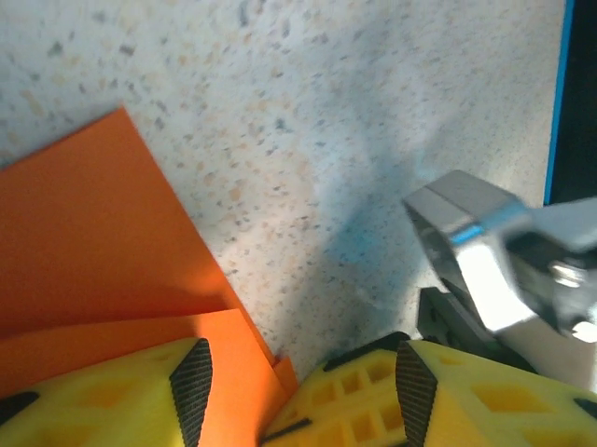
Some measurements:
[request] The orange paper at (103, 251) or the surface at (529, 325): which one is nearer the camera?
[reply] the orange paper at (103, 251)
